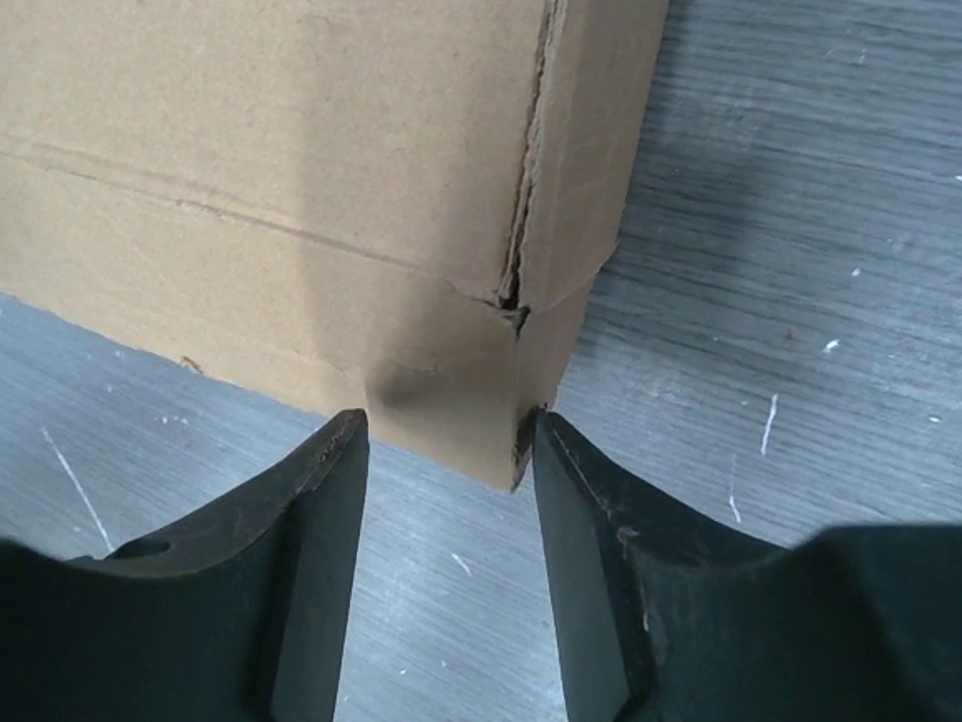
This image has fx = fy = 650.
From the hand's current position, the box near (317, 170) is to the left.
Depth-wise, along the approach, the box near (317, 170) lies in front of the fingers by 3 cm.
